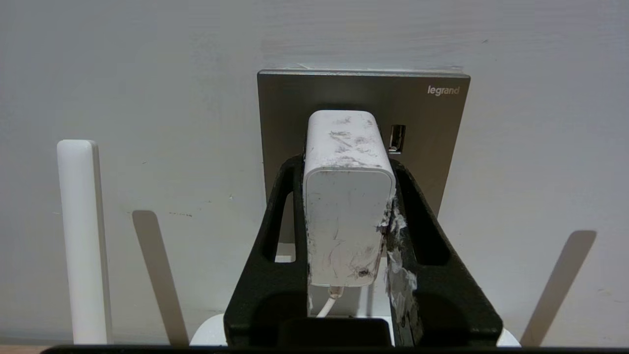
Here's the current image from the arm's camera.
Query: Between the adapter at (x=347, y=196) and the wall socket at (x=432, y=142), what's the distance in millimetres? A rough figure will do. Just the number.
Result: 68
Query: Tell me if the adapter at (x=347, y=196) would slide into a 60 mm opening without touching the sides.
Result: Yes.
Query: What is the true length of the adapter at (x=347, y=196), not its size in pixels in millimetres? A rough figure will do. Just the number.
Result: 70
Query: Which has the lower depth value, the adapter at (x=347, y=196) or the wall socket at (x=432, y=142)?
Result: adapter
